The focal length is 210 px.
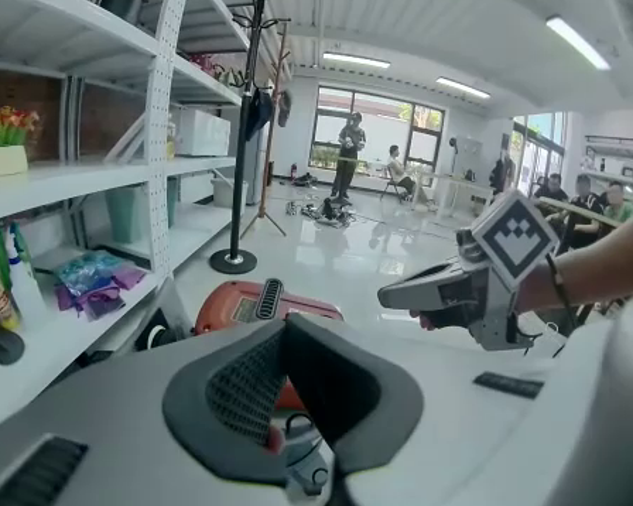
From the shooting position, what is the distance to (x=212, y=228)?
121.6 cm

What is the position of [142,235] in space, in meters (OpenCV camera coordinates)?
(-0.861, -0.060, 0.847)

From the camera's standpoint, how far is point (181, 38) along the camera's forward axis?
785 millimetres

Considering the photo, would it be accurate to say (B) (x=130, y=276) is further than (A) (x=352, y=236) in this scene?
No

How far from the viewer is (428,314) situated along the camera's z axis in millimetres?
258

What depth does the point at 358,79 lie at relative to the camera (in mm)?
3880

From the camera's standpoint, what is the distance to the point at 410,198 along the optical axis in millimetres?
4565

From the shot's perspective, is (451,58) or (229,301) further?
(451,58)

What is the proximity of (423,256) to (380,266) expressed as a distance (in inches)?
23.24

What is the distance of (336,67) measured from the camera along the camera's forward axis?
3.69m

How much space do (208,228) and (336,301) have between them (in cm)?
86.7

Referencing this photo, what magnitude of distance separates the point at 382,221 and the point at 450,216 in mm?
2315

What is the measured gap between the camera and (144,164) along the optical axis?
1.708 ft

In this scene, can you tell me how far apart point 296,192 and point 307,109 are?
2198mm

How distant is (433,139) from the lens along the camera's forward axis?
14.803 feet

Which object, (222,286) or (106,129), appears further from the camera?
(106,129)

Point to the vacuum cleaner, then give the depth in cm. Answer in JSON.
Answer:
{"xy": [239, 306], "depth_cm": 34.6}

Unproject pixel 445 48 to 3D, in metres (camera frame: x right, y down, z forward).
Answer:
(2.260, -3.120, 2.271)
